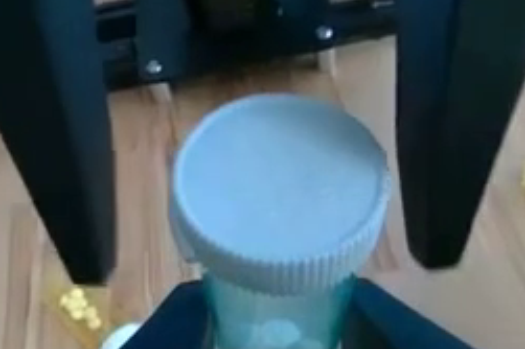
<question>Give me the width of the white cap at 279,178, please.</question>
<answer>26 mm</answer>
